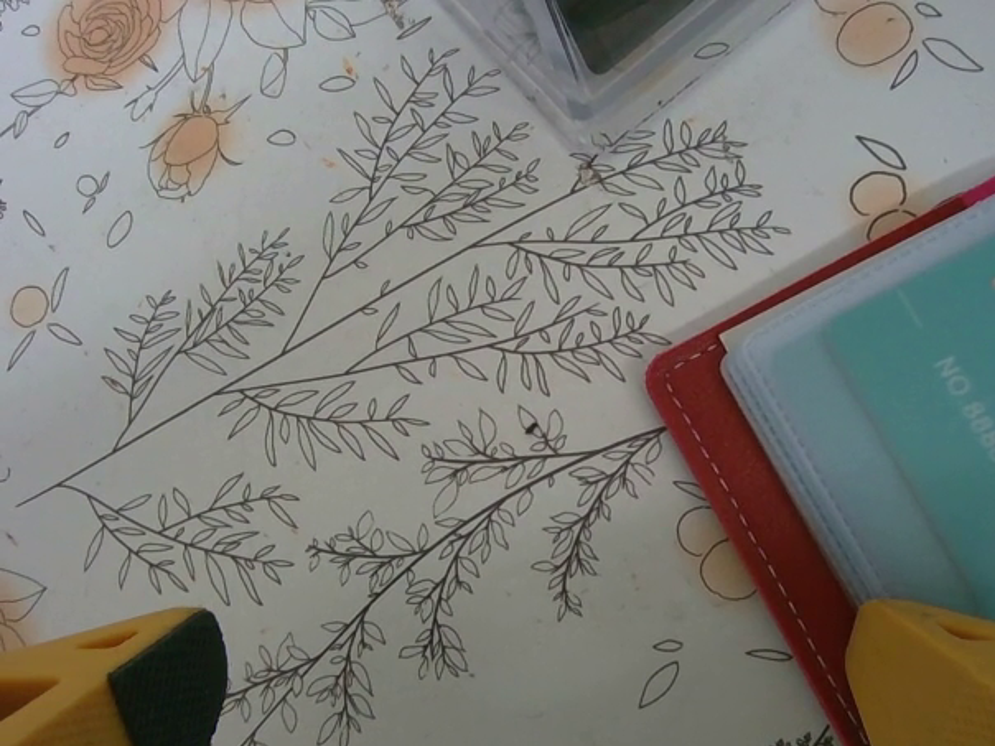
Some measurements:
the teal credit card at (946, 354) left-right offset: Right by 60 millimetres
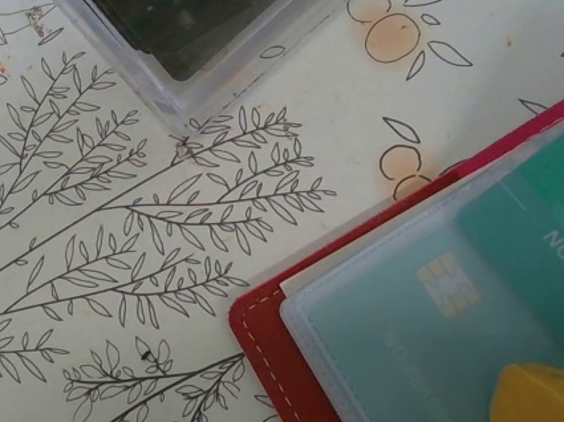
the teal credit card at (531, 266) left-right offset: Right by 55 millimetres
